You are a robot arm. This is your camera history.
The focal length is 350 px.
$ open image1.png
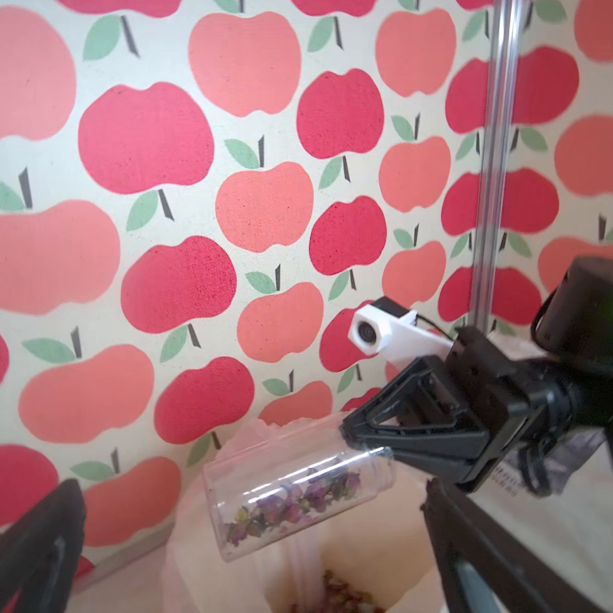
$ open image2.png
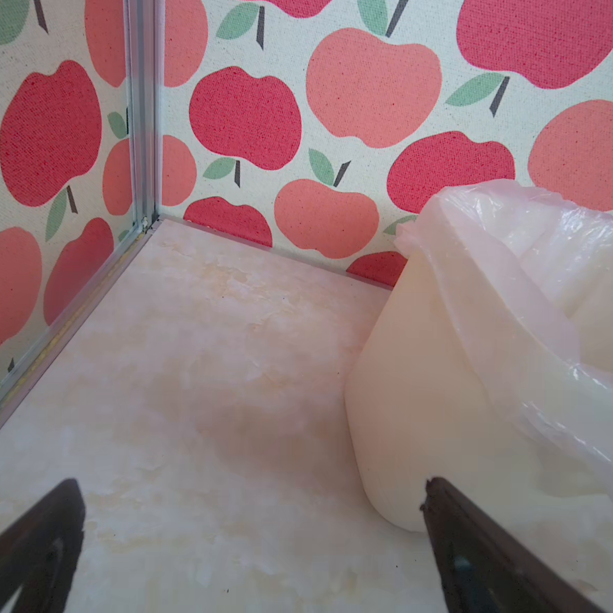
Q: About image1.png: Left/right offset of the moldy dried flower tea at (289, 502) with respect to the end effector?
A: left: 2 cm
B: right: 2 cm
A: B
